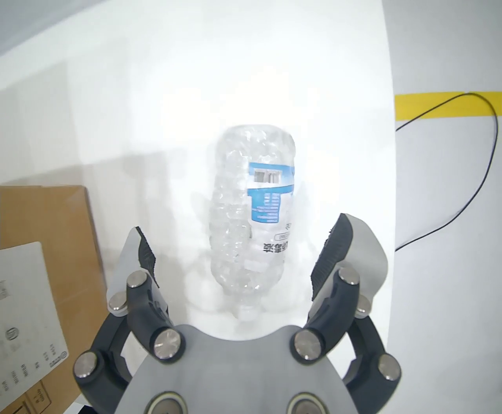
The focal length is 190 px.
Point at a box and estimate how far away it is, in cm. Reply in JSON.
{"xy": [51, 216], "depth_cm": 18.4}
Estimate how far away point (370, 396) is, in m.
0.055
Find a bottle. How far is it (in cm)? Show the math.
Location: (250, 224)
Edges: (209, 220), (291, 225)
Size in the image = √((291 − 209)² + (225 − 220)²) = 82 px
True size ≈ 7.4 cm
Depth = focal length × true size / size in the image = 190 × 7.4 / 82 = 17.1 cm
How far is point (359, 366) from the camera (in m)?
0.065
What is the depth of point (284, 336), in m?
0.061
